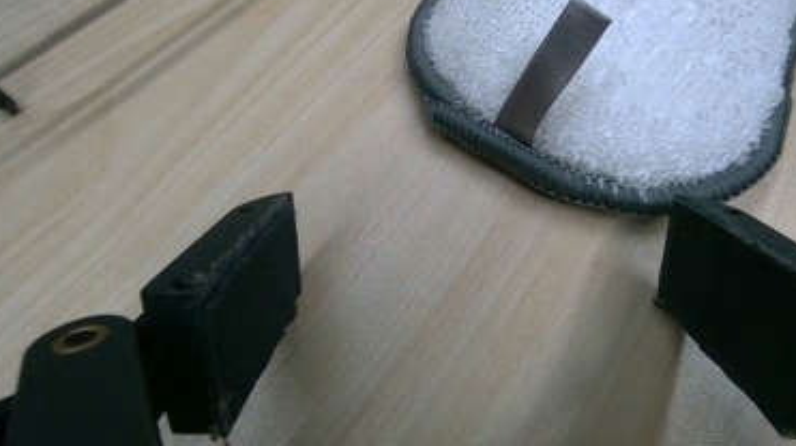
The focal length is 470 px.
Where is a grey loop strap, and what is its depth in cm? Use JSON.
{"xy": [580, 26], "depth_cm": 9.6}
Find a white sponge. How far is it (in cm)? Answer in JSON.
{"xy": [655, 119], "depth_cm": 10.9}
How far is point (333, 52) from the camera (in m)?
0.137
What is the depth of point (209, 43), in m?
0.139
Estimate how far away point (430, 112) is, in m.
0.122
